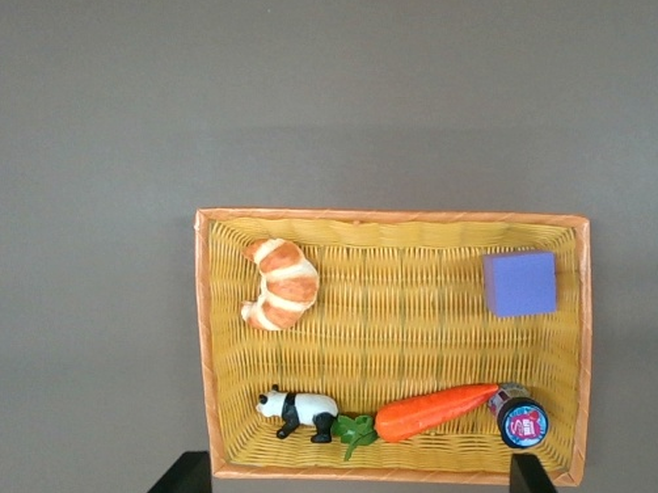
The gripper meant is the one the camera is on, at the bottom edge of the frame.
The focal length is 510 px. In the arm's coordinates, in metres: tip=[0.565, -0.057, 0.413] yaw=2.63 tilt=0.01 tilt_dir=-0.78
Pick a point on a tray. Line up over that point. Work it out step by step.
Tray: at (401, 325)
Spot straight below the gripper: (387, 315)
Error right in the picture: about 0.016 m
Error up in the picture: about -0.012 m
Picture right, in the arm's axes = (cos(yaw), sin(yaw)) = (cos(2.63), sin(2.63)) = (-0.872, 0.490)
Picture up, in the arm's axes = (-sin(yaw), cos(yaw)) = (-0.490, -0.872)
Move = error right * picture right + error up * picture up = 0.016 * (-0.872, 0.490) + (-0.012) * (-0.490, -0.872) = (-0.008, 0.018) m
Target = tip + move = (0.565, -0.057) + (-0.008, 0.018) = (0.557, -0.039) m
Length of the move = sqrt((-0.008)^2 + 0.018^2) = 0.01970 m
Lined up already (within 0.02 m)? 0.01970 < 0.02, so yes
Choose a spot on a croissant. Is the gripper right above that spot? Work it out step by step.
Croissant: at (287, 273)
Spot straight below the gripper: (387, 315)
Error right in the picture: about -0.101 m
Error up in the picture: about 0.052 m
Picture right, in the arm's axes = (cos(yaw), sin(yaw)) = (cos(2.63), sin(2.63)) = (-0.872, 0.490)
Picture up, in the arm's axes = (-sin(yaw), cos(yaw)) = (-0.490, -0.872)
Move = error right * picture right + error up * picture up = -0.101 * (-0.872, 0.490) + 0.052 * (-0.490, -0.872) = (0.063, -0.095) m
Target = tip + move = (0.565, -0.057) + (0.063, -0.095) = (0.628, -0.152) m
Length of the move = sqrt(0.063^2 + (-0.095)^2) = 0.114 m
Lined up (within 0.02 m)? 0.114 >= 0.02, so no
